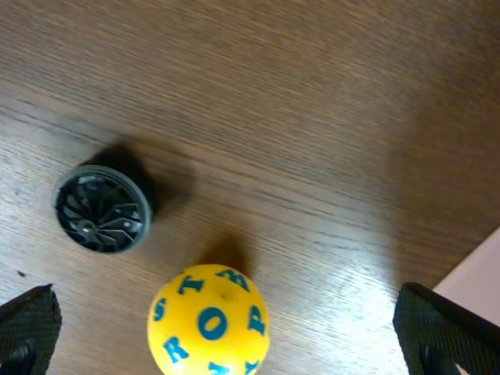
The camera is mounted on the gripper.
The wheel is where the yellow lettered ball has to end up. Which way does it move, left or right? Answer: Left.
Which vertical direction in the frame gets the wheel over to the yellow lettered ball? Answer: Down.
